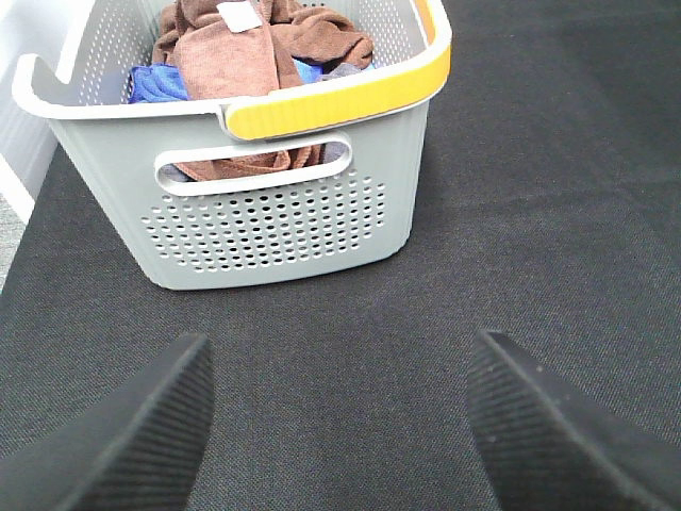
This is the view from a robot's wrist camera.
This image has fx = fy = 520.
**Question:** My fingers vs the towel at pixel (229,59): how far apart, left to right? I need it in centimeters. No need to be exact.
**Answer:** left: 9

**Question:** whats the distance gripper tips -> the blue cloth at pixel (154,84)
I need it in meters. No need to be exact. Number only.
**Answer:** 0.44

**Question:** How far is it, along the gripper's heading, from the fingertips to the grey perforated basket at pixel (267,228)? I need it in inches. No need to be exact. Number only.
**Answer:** 10

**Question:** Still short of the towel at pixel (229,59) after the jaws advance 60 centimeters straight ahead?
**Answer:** no

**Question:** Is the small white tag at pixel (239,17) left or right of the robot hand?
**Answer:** left

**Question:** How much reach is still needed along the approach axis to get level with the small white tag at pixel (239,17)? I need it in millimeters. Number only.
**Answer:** 415

